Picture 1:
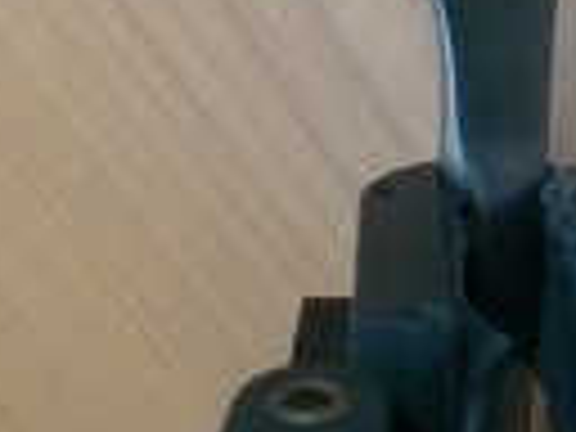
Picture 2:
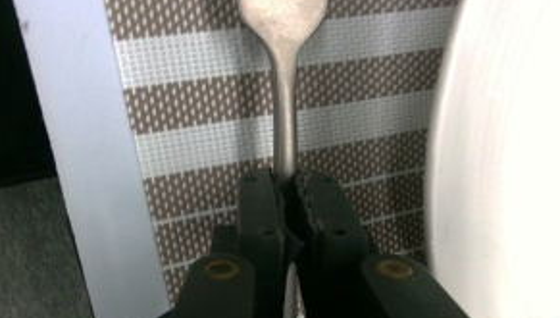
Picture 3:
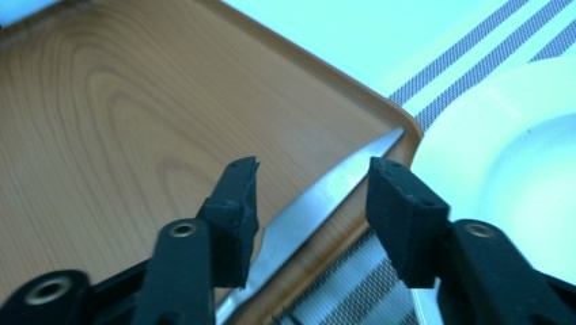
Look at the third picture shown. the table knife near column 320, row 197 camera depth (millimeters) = 155
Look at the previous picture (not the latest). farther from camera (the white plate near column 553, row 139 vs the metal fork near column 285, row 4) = white plate
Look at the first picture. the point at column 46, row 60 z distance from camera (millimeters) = 167
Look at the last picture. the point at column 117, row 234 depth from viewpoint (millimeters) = 164
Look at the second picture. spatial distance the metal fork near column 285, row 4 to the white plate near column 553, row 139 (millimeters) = 104
